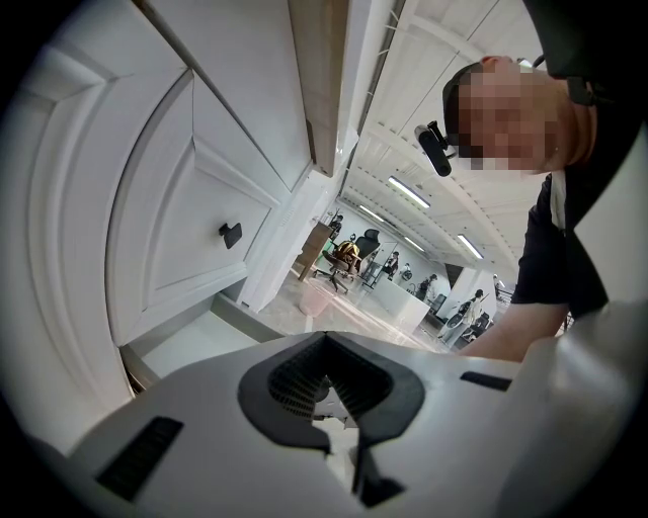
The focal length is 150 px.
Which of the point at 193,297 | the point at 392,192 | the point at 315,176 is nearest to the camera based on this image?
the point at 193,297

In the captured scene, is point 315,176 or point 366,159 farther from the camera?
point 366,159

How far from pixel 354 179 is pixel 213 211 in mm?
5592

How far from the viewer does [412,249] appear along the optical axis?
19.083 feet

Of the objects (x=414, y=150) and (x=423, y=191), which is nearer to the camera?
(x=414, y=150)

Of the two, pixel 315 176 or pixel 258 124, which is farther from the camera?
pixel 315 176

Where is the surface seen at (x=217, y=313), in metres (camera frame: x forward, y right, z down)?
(0.331, -0.274, 0.139)

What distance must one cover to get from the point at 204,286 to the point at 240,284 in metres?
0.178

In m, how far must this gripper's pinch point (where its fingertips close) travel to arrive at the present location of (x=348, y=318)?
1.823

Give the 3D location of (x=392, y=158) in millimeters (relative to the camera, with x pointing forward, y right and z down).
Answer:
(2937, 1519, -2265)

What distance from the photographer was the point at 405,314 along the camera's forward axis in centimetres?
336.8

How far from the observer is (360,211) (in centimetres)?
577.0

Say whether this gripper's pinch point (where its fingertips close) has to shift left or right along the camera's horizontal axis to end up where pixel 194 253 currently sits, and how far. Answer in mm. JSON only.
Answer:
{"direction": "left", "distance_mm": 159}

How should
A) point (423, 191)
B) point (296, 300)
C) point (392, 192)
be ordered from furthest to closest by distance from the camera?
point (392, 192), point (423, 191), point (296, 300)

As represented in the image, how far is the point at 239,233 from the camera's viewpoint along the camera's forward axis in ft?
0.641

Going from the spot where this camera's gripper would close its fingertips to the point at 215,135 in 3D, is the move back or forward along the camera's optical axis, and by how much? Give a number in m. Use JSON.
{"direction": "back", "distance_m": 0.025}

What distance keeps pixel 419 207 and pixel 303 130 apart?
5183 millimetres

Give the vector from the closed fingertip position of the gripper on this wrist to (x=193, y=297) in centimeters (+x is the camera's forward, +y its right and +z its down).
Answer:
(6.1, -19.0, 0.2)

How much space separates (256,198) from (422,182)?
4.120 m

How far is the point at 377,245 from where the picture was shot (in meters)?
2.511

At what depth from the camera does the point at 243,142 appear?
0.389 feet

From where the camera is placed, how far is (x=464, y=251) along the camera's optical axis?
457.1 centimetres

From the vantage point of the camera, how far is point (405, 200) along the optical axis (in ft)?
14.435

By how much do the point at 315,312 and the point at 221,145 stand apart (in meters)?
1.316

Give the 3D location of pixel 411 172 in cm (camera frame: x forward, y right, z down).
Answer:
(299.2, 199.7, -198.9)

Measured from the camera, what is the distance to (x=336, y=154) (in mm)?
275

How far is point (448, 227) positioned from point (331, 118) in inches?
219.26
